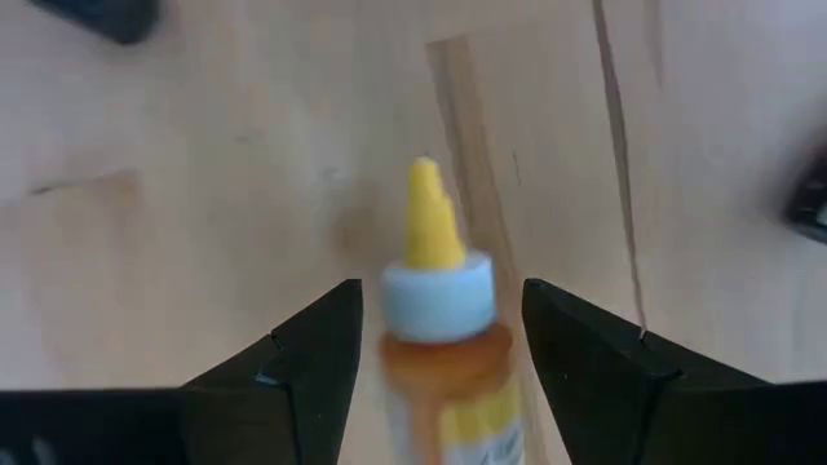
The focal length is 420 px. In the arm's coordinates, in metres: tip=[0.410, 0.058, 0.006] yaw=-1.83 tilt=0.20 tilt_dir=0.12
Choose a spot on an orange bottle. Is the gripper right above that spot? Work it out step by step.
Orange bottle: at (446, 349)
Where the gripper would land: (453, 303)
Error right in the image ~ -0.001 m
Error up in the image ~ -0.011 m
Image right, in the arm's axes = (cos(yaw), sin(yaw)) = (cos(-1.83), sin(-1.83)) = (-0.256, -0.967)
Image up, in the arm's axes = (-sin(yaw), cos(yaw)) = (0.967, -0.256)
Move = error right * image right + error up * image up = -0.001 * (-0.256, -0.967) + (-0.011) * (0.967, -0.256) = (-0.010, 0.004) m
New position = tip + move = (0.410, 0.058) + (-0.010, 0.004) = (0.400, 0.062) m
Length of the move = sqrt((-0.010)**2 + 0.004**2) = 0.011 m
Lined up (within 0.02 m)? 0.011 < 0.02, so yes
